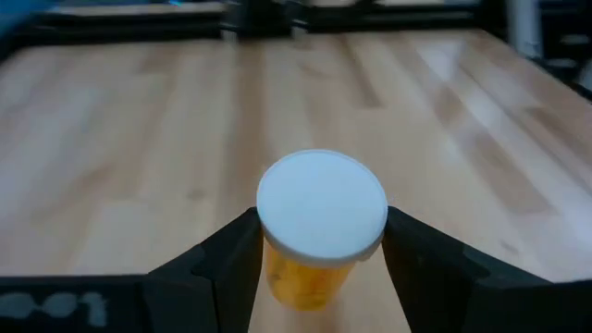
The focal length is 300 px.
Pixel (225, 261) vs pixel (129, 273): is the first one nearer the camera?
Answer: Yes.
How much farther from the camera is pixel (559, 252) than pixel (427, 297), in inches?
Answer: 5.0
Report the depth value at pixel (41, 220). Report lengths in inches.
Answer: 8.7
